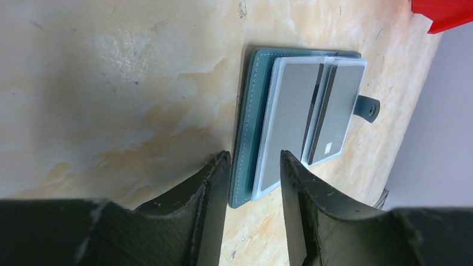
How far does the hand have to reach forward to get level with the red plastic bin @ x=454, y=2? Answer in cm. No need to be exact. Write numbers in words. Twenty centimetres.
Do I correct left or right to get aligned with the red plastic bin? Right.
